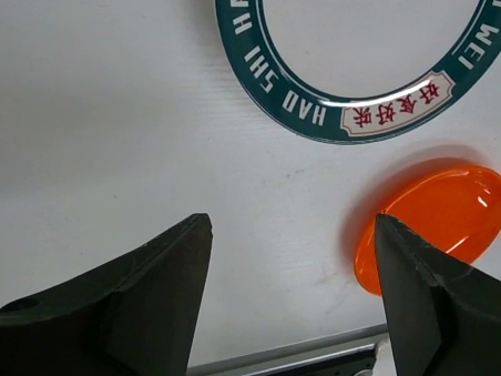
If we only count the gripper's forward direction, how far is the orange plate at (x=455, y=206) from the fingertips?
13 centimetres.
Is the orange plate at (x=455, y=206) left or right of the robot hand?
Right.
